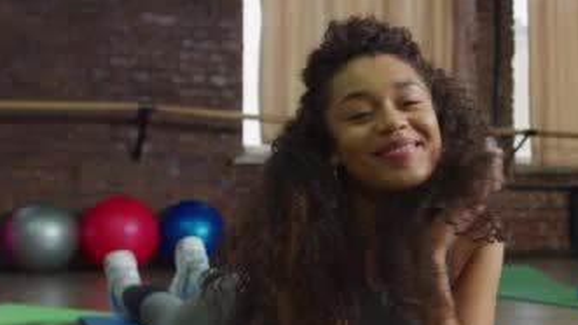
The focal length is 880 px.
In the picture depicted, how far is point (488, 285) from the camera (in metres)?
1.30

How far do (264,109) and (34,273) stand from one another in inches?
61.1

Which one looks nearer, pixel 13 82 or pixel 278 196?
pixel 278 196

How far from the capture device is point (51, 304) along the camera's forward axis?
3.15m

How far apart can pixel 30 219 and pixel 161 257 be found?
691 mm

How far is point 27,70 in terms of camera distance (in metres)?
4.77

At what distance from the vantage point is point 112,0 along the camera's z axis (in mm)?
4912

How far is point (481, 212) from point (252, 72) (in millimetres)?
4038

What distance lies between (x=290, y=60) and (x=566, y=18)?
2017mm

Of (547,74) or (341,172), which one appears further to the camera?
(547,74)

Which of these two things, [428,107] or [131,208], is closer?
[428,107]

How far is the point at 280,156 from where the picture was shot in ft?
4.25

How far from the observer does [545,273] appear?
4.36 m

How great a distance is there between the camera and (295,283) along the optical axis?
3.96 ft

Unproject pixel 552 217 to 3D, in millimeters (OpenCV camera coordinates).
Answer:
(1794, 372, 5817)

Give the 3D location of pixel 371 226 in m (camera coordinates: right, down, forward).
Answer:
(0.12, 0.10, 1.30)

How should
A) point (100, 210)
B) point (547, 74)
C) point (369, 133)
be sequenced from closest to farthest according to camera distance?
1. point (369, 133)
2. point (100, 210)
3. point (547, 74)

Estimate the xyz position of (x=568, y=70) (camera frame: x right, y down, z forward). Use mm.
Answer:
(1896, -626, 5826)

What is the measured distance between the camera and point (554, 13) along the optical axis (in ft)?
19.1

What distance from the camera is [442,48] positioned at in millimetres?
5509

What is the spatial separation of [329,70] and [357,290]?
1.08 feet

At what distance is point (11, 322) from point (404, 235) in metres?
1.78

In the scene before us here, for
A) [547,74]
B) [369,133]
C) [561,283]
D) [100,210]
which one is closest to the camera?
[369,133]
